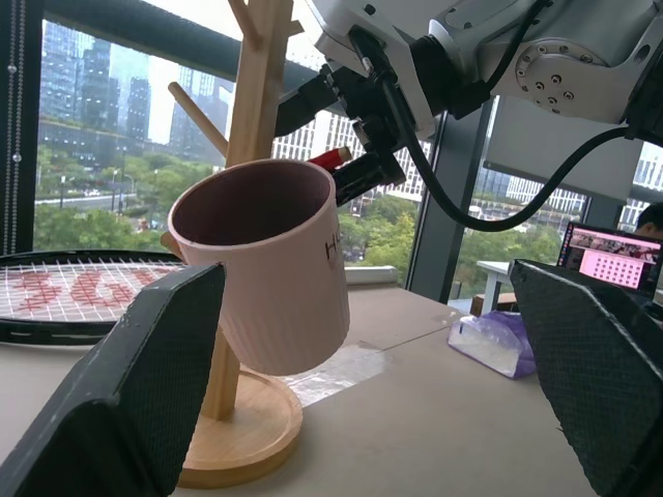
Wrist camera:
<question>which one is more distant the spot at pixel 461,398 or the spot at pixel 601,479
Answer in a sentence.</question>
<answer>It would be the spot at pixel 461,398.</answer>
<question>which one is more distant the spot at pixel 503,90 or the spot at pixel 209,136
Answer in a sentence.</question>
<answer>It would be the spot at pixel 503,90.</answer>
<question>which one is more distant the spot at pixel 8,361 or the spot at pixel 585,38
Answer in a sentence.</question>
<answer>It would be the spot at pixel 8,361.</answer>
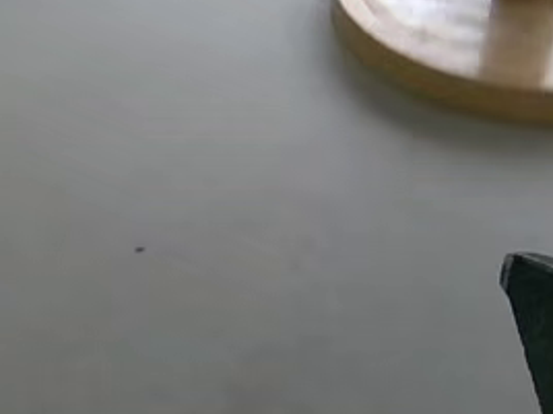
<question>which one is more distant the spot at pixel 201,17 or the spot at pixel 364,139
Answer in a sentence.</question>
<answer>It would be the spot at pixel 201,17.</answer>
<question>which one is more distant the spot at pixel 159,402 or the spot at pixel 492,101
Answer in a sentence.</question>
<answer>It would be the spot at pixel 492,101.</answer>
